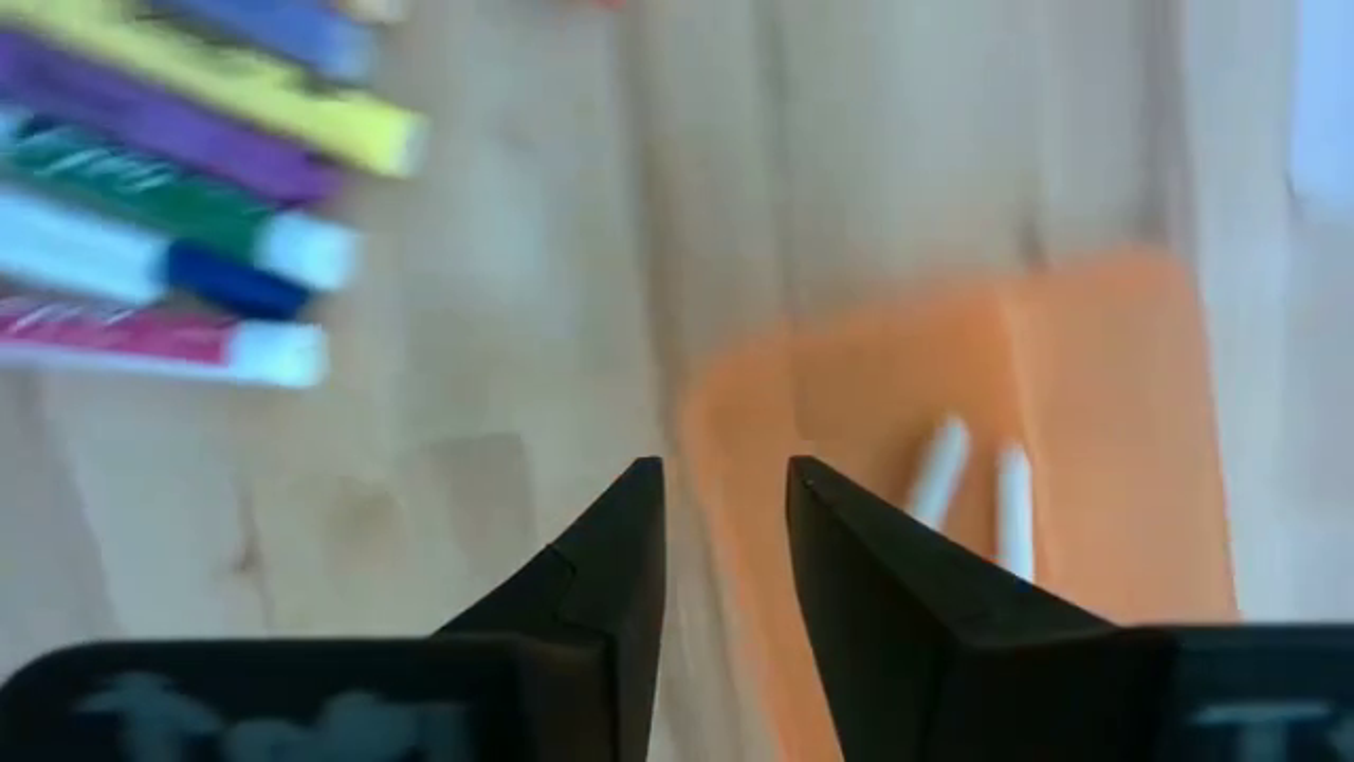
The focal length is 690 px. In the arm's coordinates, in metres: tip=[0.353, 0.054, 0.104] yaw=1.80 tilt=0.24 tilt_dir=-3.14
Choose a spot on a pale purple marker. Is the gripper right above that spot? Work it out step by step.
Pale purple marker: at (77, 92)
Where the gripper would land: (687, 390)
Error right in the image ≈ -0.161 m
Error up in the image ≈ 0.082 m
Image right, in the arm's axes = (cos(yaw), sin(yaw)) = (cos(1.80), sin(1.80)) = (-0.227, 0.974)
Image up, in the arm's axes = (-sin(yaw), cos(yaw)) = (-0.974, -0.227)
Move = error right × image right + error up × image up = -0.161 × (-0.227, 0.974) + 0.082 × (-0.974, -0.227) = (-0.043, -0.175) m
Goal = tip + move = (0.353, 0.054) + (-0.043, -0.175) = (0.310, -0.121) m
Length of the move = √((-0.043)² + (-0.175)²) = 0.180 m
Lined up (within 0.02 m)? 0.180 ≥ 0.02, so no
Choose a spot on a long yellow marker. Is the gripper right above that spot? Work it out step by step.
Long yellow marker: at (364, 130)
Where the gripper would land: (687, 390)
Error right in the image ≈ -0.090 m
Error up in the image ≈ 0.074 m
Image right, in the arm's axes = (cos(yaw), sin(yaw)) = (cos(1.80), sin(1.80)) = (-0.227, 0.974)
Image up, in the arm's axes = (-sin(yaw), cos(yaw)) = (-0.974, -0.227)
Move = error right × image right + error up × image up = -0.090 × (-0.227, 0.974) + 0.074 × (-0.974, -0.227) = (-0.052, -0.104) m
Goal = tip + move = (0.353, 0.054) + (-0.052, -0.104) = (0.301, -0.050) m
Length of the move = √((-0.052)² + (-0.104)²) = 0.116 m
Lined up (within 0.02 m)? 0.116 ≥ 0.02, so no
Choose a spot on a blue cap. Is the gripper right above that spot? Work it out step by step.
Blue cap: at (214, 276)
Where the gripper would land: (687, 390)
Error right in the image ≈ -0.134 m
Error up in the image ≈ 0.035 m
Image right, in the arm's axes = (cos(yaw), sin(yaw)) = (cos(1.80), sin(1.80)) = (-0.227, 0.974)
Image up, in the arm's axes = (-sin(yaw), cos(yaw)) = (-0.974, -0.227)
Move = error right × image right + error up × image up = -0.134 × (-0.227, 0.974) + 0.035 × (-0.974, -0.227) = (-0.004, -0.138) m
Goal = tip + move = (0.353, 0.054) + (-0.004, -0.138) = (0.349, -0.084) m
Length of the move = √((-0.004)² + (-0.138)²) = 0.138 m
Lined up (within 0.02 m)? 0.138 ≥ 0.02, so no
